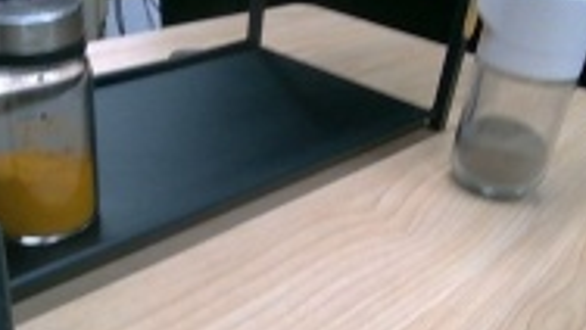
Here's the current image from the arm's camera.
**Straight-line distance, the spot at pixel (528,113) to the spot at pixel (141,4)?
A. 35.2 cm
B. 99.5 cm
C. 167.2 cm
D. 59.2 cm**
C.

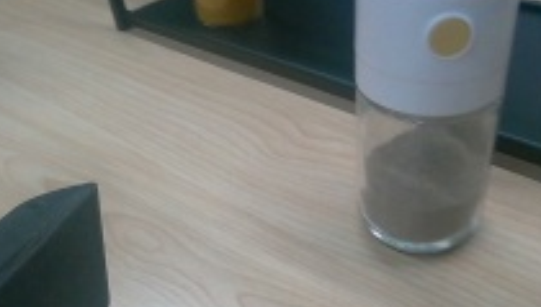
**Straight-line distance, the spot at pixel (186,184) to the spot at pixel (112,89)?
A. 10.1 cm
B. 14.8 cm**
B.

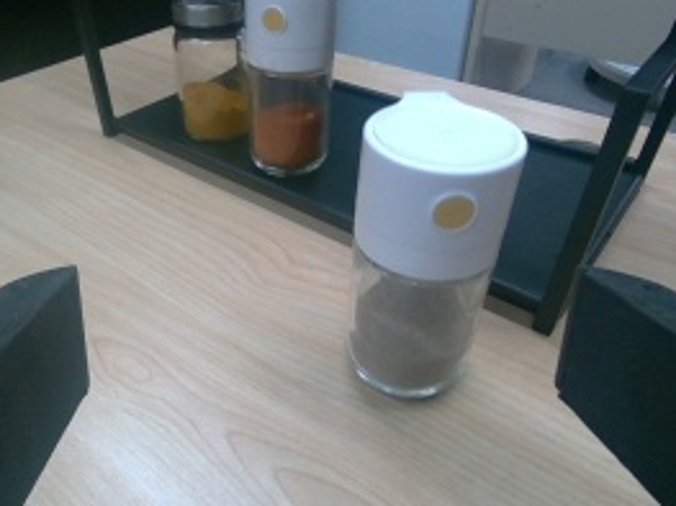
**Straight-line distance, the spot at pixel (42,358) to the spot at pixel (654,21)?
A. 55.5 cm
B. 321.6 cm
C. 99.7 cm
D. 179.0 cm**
D.

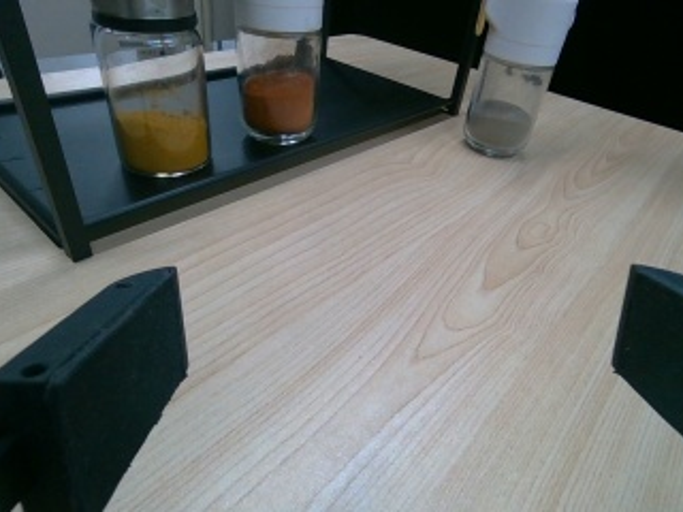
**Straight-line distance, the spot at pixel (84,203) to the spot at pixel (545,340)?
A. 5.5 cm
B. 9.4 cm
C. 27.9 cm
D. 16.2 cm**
C.

